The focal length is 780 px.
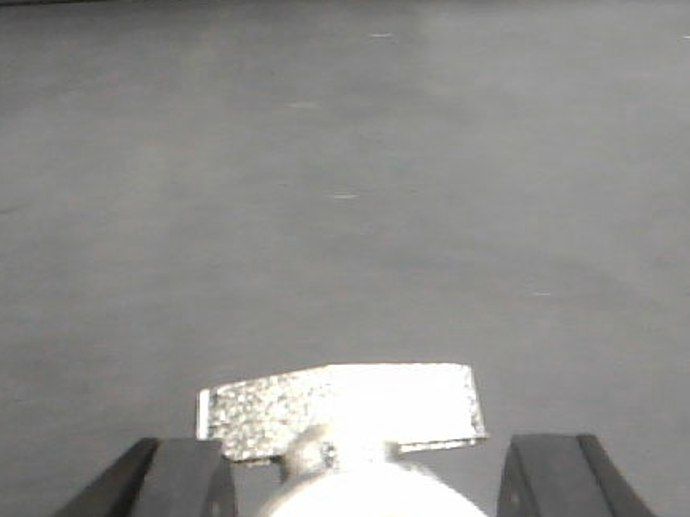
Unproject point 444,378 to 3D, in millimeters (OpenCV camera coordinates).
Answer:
(20, 24, 154)

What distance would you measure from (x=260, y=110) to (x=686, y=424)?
428 millimetres

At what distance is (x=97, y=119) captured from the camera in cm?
68.6

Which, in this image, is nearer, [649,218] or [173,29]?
[649,218]

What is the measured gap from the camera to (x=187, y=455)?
0.112m

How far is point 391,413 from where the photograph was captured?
0.483 ft

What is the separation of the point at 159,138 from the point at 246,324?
0.213m

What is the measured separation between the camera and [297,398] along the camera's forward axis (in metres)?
0.149

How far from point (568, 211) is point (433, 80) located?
0.194 m

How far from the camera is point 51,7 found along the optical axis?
0.793 meters

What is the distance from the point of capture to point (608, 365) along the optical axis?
535 mm

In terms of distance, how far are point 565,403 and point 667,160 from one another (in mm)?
275

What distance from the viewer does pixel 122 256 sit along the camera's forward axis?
587 millimetres

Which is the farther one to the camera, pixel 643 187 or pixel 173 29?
pixel 173 29

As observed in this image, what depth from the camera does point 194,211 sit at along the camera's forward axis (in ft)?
2.026

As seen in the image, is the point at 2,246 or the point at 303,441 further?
the point at 2,246

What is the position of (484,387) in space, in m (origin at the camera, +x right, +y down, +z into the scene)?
(0.094, 0.087, 0.521)

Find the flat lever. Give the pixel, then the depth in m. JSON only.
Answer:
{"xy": [343, 408], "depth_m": 0.146}
